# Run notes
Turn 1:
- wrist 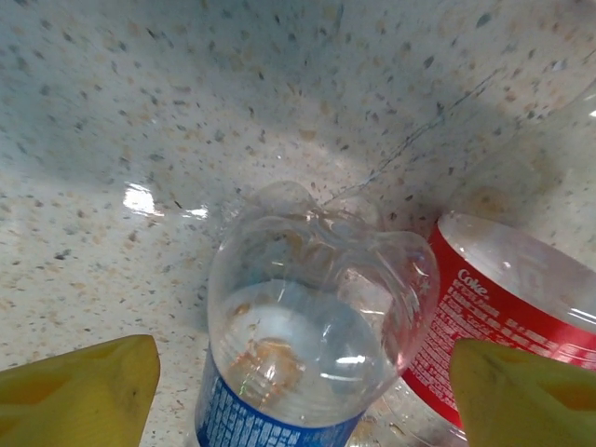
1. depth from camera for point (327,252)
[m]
0.134 m
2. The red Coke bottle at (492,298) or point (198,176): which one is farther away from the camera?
point (198,176)
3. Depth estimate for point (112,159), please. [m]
0.112 m
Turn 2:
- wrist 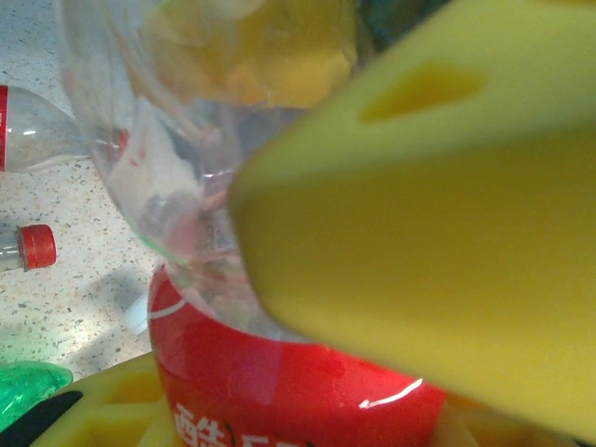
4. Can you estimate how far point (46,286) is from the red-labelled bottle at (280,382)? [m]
0.289 m
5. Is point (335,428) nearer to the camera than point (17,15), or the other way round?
point (335,428)
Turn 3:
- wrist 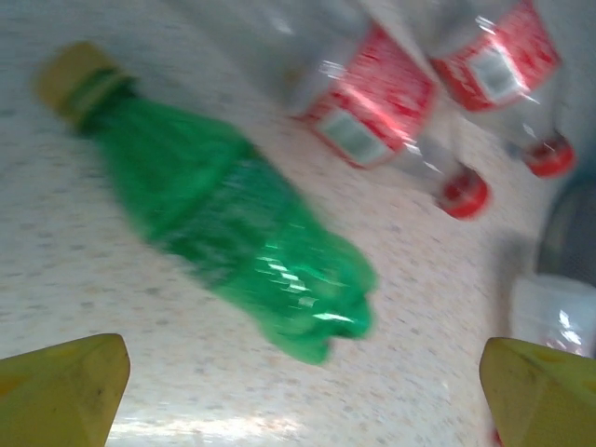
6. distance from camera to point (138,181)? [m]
0.130 m
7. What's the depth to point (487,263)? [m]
0.289 m
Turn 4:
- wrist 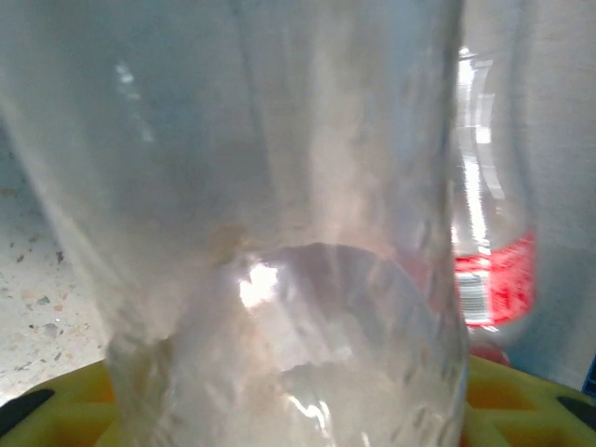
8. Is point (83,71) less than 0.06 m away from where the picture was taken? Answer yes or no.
no
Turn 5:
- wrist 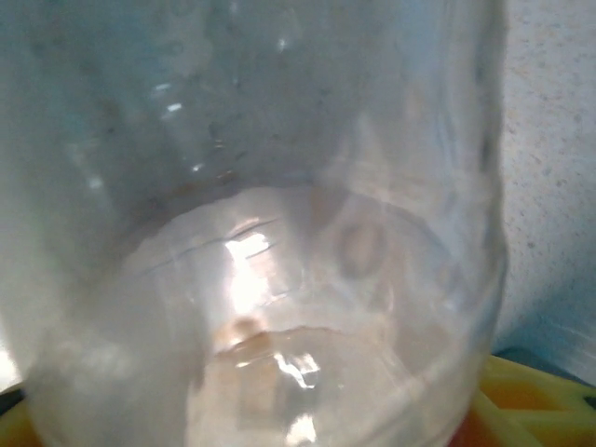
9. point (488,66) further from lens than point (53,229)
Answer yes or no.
yes
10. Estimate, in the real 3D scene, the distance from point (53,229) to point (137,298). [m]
0.027 m
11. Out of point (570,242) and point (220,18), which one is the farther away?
point (570,242)
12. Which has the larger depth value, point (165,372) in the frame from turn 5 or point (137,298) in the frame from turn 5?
point (137,298) in the frame from turn 5
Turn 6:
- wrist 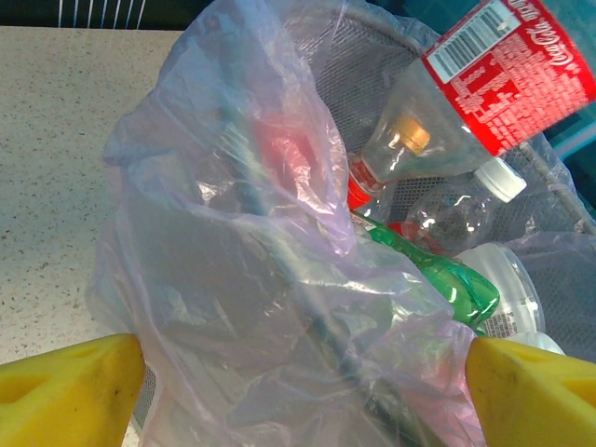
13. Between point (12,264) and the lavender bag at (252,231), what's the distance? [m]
0.304 m
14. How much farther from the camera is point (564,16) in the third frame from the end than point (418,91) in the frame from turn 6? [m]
0.103 m
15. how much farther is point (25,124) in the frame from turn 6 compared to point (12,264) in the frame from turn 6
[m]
0.067 m
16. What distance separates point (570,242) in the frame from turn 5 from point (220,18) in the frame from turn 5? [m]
0.268 m
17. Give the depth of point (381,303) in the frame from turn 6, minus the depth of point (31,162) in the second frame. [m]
-0.182 m
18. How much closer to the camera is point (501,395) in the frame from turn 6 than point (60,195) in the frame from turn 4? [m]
0.029 m
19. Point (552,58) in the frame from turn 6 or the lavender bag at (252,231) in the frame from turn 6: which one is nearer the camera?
the lavender bag at (252,231) in the frame from turn 6
